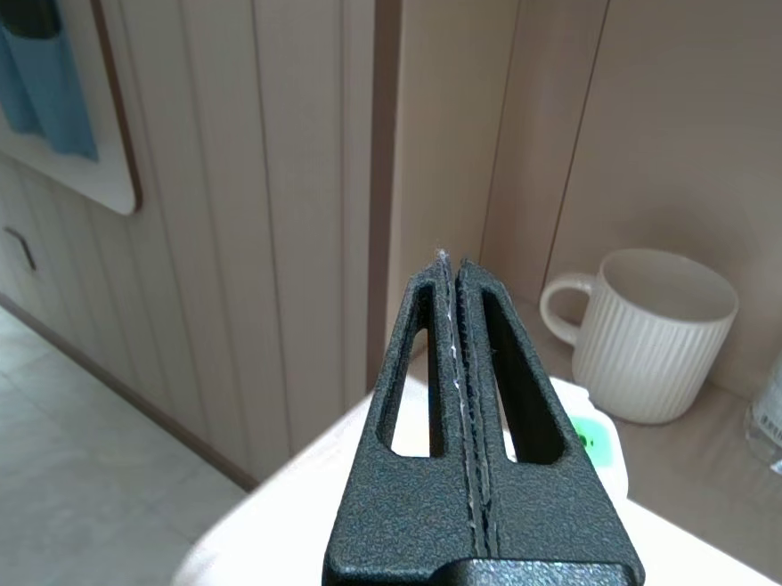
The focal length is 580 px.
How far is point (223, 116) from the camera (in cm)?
70.9
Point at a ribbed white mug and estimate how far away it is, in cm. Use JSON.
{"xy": [647, 337], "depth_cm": 33.2}
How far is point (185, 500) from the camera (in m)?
1.193
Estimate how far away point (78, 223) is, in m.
1.124
